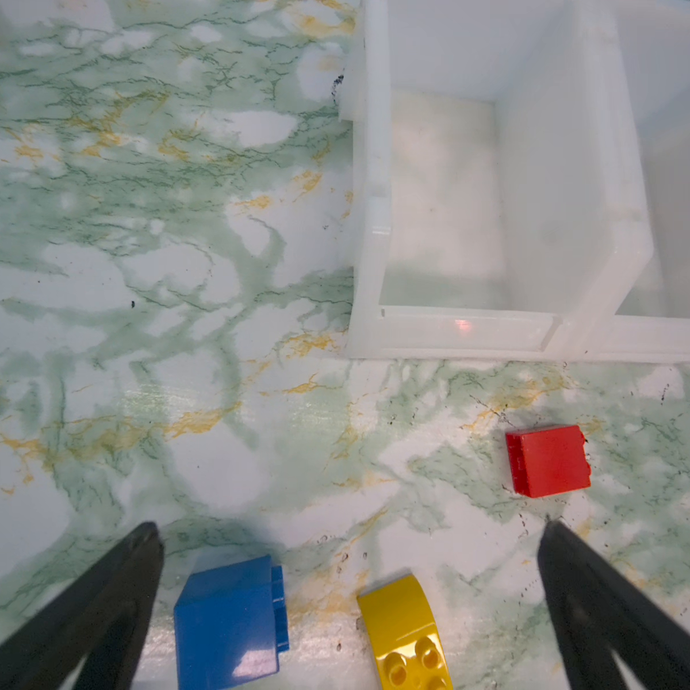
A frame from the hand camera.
Which of the red lego near (548, 463) or the blue lego near (230, 607) could be slid right, as the camera sees it, without getting any closer to the other?
Answer: the red lego
Would pulling the red lego near (548, 463) toward the blue lego near (230, 607) mean dragging it to the right in the image?
Answer: no
